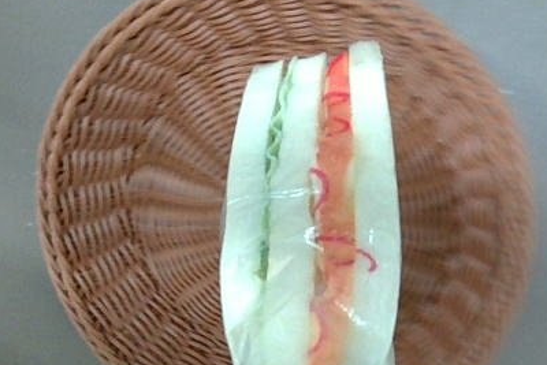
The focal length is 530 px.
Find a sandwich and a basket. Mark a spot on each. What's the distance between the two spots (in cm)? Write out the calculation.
Sandwich: pixel (309, 272), depth ≈ 13.4 cm
Basket: pixel (457, 204), depth ≈ 33.1 cm
Offset across the image ≈ 7.9 cm
Depth offset = 33.1 − 13.4 = 19.7 cm
Straight-line distance = √(offset across the image² + depth offset²) = √(7.9² + 19.7²) = 21.2 cm
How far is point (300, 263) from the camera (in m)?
0.136
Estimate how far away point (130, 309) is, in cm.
35.4
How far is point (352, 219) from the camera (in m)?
0.140
